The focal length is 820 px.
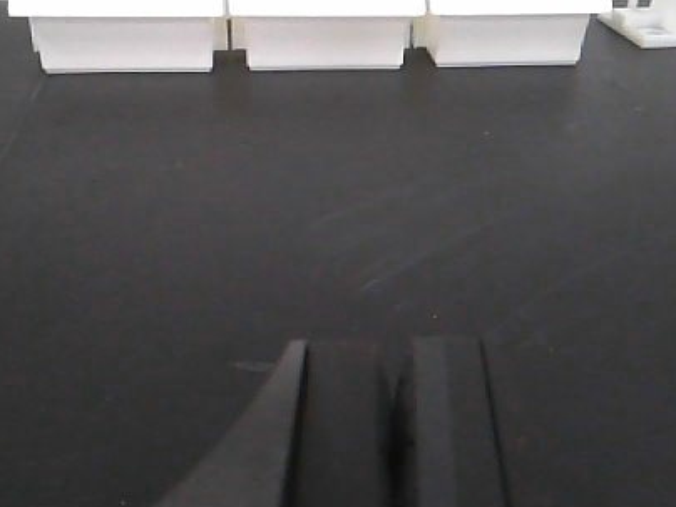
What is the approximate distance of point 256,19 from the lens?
0.637m

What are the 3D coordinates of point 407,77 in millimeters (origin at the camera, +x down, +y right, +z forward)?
(-144, 57, 665)

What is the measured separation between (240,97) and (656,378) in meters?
0.380

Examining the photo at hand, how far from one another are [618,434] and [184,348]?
0.618 feet

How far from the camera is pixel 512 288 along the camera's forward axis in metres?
0.417

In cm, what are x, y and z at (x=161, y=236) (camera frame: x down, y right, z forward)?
(-0.9, -9.5, 45.5)

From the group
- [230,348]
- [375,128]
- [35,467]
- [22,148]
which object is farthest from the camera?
[375,128]

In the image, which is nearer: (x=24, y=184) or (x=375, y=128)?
(x=24, y=184)

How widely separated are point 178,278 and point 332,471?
34.1 cm

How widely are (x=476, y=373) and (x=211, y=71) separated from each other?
60.1 cm

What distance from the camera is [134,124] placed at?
1.894 feet

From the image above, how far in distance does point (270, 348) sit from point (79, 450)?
0.089 m

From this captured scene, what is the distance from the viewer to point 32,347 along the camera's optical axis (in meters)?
0.375

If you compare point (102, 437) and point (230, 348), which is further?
point (230, 348)

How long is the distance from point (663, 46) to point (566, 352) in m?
0.483

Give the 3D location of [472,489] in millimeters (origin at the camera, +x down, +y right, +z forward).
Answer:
(24, 14, 84)

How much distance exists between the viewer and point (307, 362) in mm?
109

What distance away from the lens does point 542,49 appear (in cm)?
68.7

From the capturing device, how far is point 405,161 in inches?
21.18

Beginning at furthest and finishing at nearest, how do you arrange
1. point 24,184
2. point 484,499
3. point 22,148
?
1. point 22,148
2. point 24,184
3. point 484,499

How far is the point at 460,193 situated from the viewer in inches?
19.81

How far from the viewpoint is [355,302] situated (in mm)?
406

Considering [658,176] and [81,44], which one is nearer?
[658,176]
